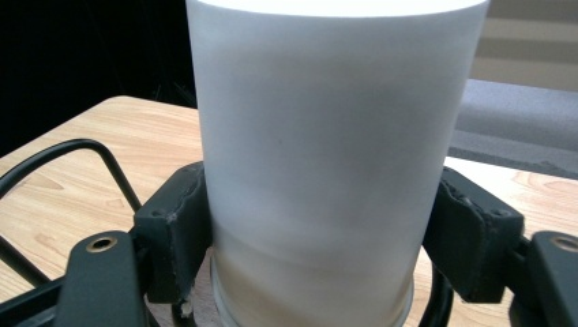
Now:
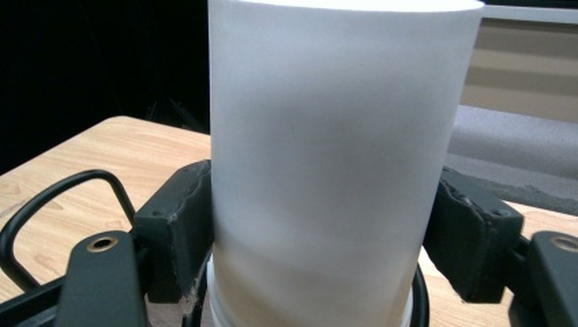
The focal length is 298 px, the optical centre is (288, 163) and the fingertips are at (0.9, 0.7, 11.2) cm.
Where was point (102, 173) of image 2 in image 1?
[93, 144]
